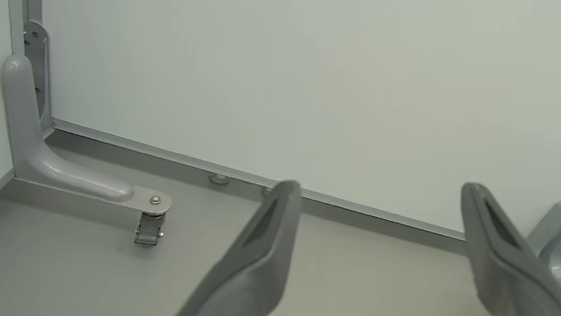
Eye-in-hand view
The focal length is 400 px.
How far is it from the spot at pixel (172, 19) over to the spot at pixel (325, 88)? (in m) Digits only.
0.252
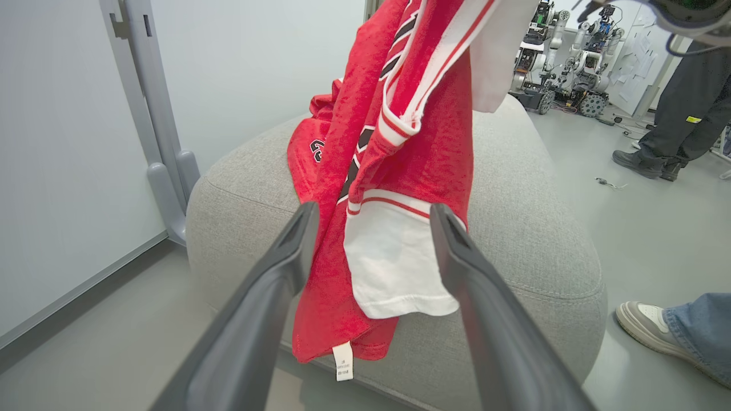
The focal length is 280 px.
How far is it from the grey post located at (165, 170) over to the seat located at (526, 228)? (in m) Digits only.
0.653
